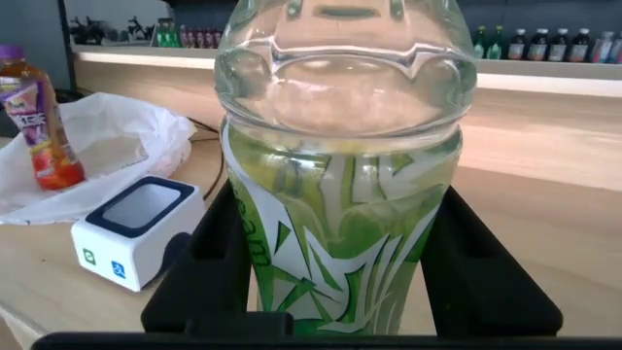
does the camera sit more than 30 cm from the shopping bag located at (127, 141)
Yes
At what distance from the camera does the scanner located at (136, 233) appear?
About 33.7 cm
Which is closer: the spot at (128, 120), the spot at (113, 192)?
The spot at (113, 192)
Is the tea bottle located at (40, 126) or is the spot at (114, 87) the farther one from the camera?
The spot at (114, 87)
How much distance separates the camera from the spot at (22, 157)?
About 55.4 cm
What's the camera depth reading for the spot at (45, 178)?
About 54.7 cm
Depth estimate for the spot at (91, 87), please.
About 102.1 cm
